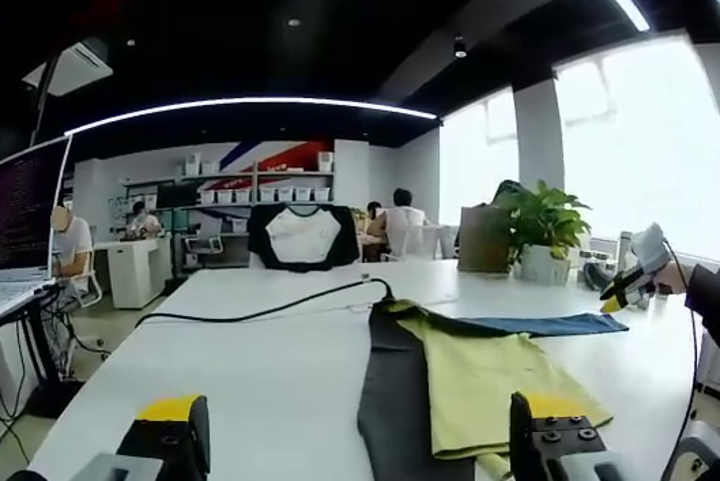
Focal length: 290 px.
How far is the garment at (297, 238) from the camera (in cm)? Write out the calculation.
Actual size ≈ 45.7 cm
Endpoints: (249, 238), (355, 238)
Size in pixels = 355 − 249 = 106 px
Depth = focal length × actual size / size in pixels = 290 × 45.7 / 106 = 125.0 cm
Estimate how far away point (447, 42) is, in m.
2.075
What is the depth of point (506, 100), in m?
2.701
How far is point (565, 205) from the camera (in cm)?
81.6
